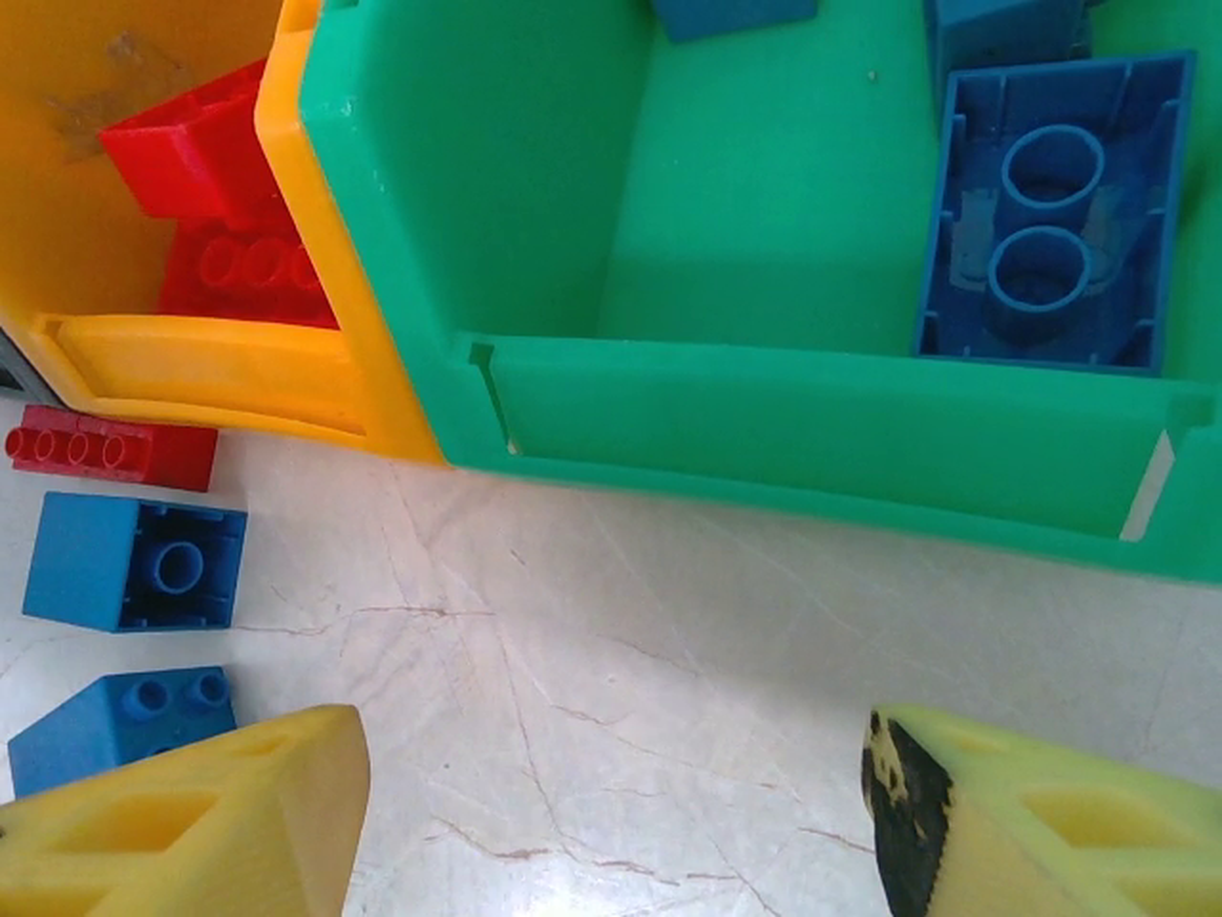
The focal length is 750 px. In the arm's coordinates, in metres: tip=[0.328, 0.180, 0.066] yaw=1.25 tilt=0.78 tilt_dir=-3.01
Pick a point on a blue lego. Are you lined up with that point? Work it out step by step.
Blue lego: at (1047, 211)
Going straight down, the gripper lands at: (729, 706)
Offset right in the image ≈ 0.059 m
Offset up in the image ≈ 0.072 m
Image right, in the arm's axes = (cos(yaw), sin(yaw)) = (cos(1.25), sin(1.25)) = (0.315, 0.949)
Image up, in the arm's axes = (-sin(yaw), cos(yaw)) = (-0.949, 0.315)
Move = offset right · image right + offset up · image up = 0.059 · (0.315, 0.949) + 0.072 · (-0.949, 0.315) = (-0.050, 0.079) m
Target = tip + move = (0.328, 0.180) + (-0.050, 0.079) = (0.278, 0.259) m
Length of the move = √((-0.050)² + 0.079²) = 0.093 m
Lined up (within 0.02 m)? 0.093 ≥ 0.02, so no
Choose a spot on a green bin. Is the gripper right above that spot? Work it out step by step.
Green bin: at (802, 411)
Going straight down, the gripper lands at: (729, 706)
Offset right in the image ≈ 0.025 m
Offset up in the image ≈ 0.042 m
Image right, in the arm's axes = (cos(yaw), sin(yaw)) = (cos(1.25), sin(1.25)) = (0.315, 0.949)
Image up, in the arm's axes = (-sin(yaw), cos(yaw)) = (-0.949, 0.315)
Move = offset right · image right + offset up · image up = 0.025 · (0.315, 0.949) + 0.042 · (-0.949, 0.315) = (-0.032, 0.037) m
Target = tip + move = (0.328, 0.180) + (-0.032, 0.037) = (0.296, 0.217) m
Length of the move = √((-0.032)² + 0.037²) = 0.049 m
Lined up (within 0.02 m)? 0.049 ≥ 0.02, so no
